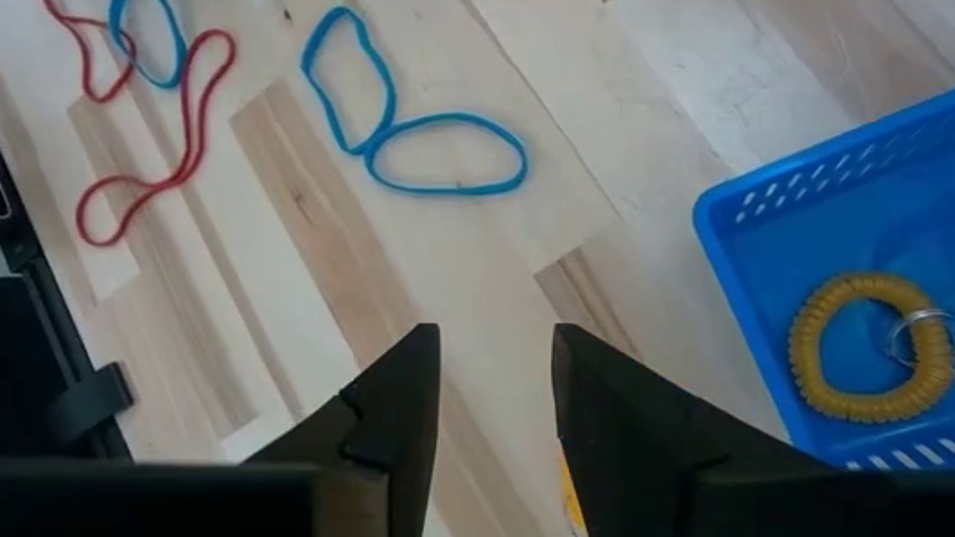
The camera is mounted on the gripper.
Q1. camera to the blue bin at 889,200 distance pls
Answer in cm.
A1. The camera's distance to the blue bin comes out to 20.6 centimeters.

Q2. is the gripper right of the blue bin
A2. No.

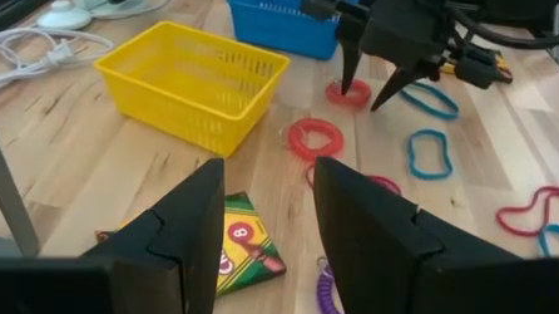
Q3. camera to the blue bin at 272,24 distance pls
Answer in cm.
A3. The camera's distance to the blue bin at 272,24 comes out to 50.3 centimeters.

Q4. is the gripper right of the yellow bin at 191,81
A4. Yes.

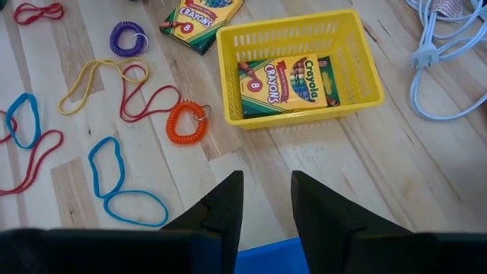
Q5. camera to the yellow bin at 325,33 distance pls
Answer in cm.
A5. The camera's distance to the yellow bin comes out to 28.3 centimeters.

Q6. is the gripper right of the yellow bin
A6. No.

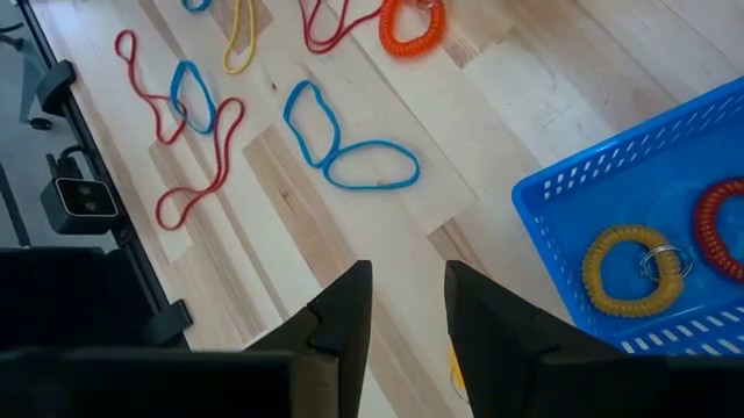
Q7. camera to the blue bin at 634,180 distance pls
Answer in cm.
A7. The camera's distance to the blue bin comes out to 21.9 centimeters.

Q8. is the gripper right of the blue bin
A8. No.

